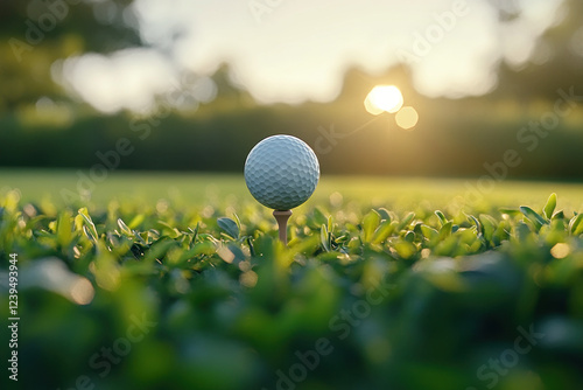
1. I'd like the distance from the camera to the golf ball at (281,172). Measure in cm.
45.1cm
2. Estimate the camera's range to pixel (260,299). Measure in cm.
28.0cm
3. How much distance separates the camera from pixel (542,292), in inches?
10.7in
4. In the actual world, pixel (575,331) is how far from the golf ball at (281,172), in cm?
22.7cm
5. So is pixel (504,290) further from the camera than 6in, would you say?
Yes
